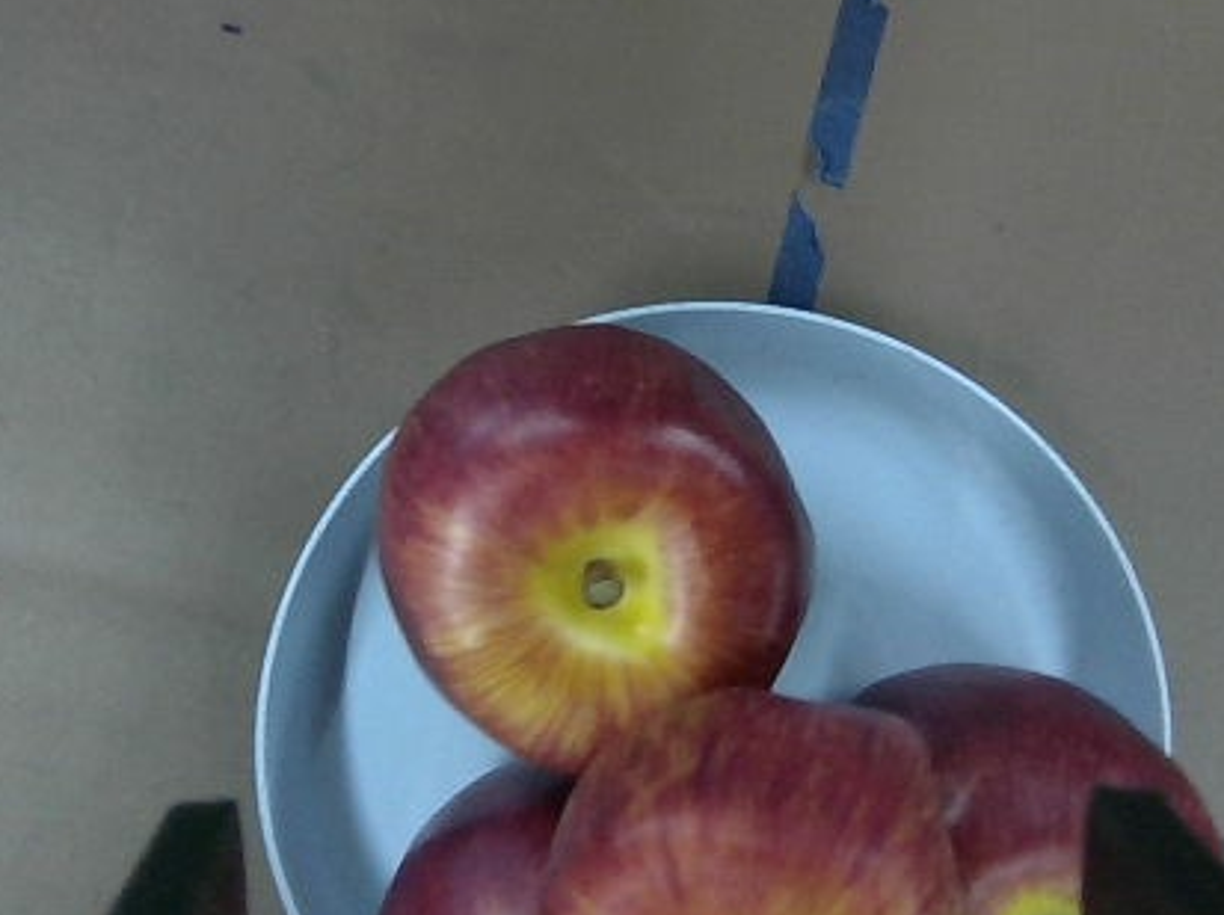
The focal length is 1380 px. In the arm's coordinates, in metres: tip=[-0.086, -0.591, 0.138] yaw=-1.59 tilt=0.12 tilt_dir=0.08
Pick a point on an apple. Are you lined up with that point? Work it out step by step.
Apple: at (591, 516)
Where the gripper would land: (646, 768)
Offset right in the picture ≈ -0.007 m
Offset up in the picture ≈ 0.028 m
Picture right, in the arm's axes = (cos(yaw), sin(yaw)) = (cos(-1.59), sin(-1.59)) = (-0.019, -1.000)
Picture up, in the arm's axes = (-sin(yaw), cos(yaw)) = (1.000, -0.019)
Move = offset right * picture right + offset up * picture up = -0.007 * (-0.019, -1.000) + 0.028 * (1.000, -0.019) = (0.028, 0.006) m
Goal = tip + move = (-0.086, -0.591) + (0.028, 0.006) = (-0.058, -0.585) m
Length of the move = sqrt(0.028^2 + 0.006^2) = 0.029 m
Lined up (within 0.02 m)? 0.029 >= 0.02, so no
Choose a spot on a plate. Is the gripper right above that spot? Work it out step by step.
Plate: at (967, 552)
Where the gripper would land: (646, 768)
Offset right in the picture ≈ 0.073 m
Offset up in the picture ≈ 0.010 m
Picture right, in the arm's axes = (cos(yaw), sin(yaw)) = (cos(-1.59), sin(-1.59)) = (-0.019, -1.000)
Picture up, in the arm's axes = (-sin(yaw), cos(yaw)) = (1.000, -0.019)
Move = offset right * picture right + offset up * picture up = 0.073 * (-0.019, -1.000) + 0.010 * (1.000, -0.019) = (0.009, -0.073) m
Goal = tip + move = (-0.086, -0.591) + (0.009, -0.073) = (-0.077, -0.664) m
Length of the move = sqrt(0.009^2 + (-0.073)^2) = 0.074 m
Lined up (within 0.02 m)? 0.074 >= 0.02, so no
